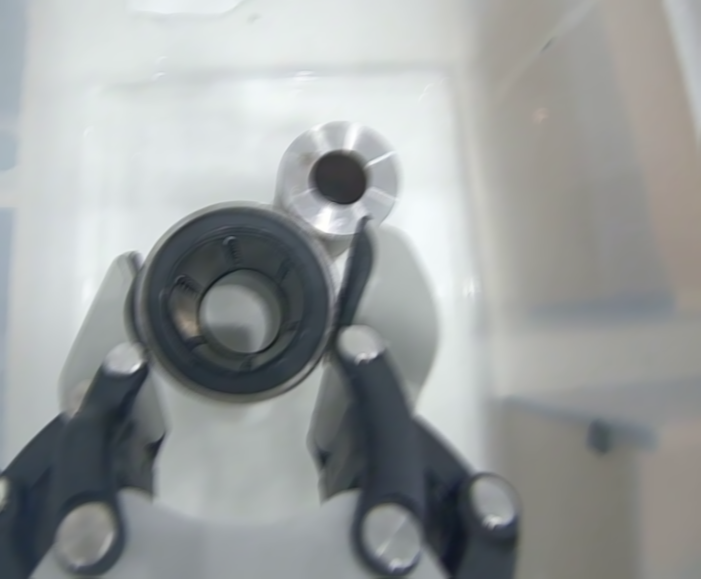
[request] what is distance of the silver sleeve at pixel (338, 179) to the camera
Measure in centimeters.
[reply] Approximately 12.7 cm
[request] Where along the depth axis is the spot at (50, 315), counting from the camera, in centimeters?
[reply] Approximately 14.8 cm
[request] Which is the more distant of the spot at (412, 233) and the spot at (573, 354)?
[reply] The spot at (412, 233)
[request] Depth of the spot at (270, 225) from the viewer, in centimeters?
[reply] Approximately 10.4 cm
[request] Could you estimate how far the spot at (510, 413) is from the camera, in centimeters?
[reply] Approximately 17.4 cm
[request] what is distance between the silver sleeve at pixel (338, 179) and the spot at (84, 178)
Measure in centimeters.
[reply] Approximately 11.6 cm
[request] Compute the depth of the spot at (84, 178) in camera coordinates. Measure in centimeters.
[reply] Approximately 15.5 cm
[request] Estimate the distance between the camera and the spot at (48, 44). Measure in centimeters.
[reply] Approximately 13.6 cm
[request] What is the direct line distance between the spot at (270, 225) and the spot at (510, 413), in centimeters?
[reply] Approximately 12.5 cm
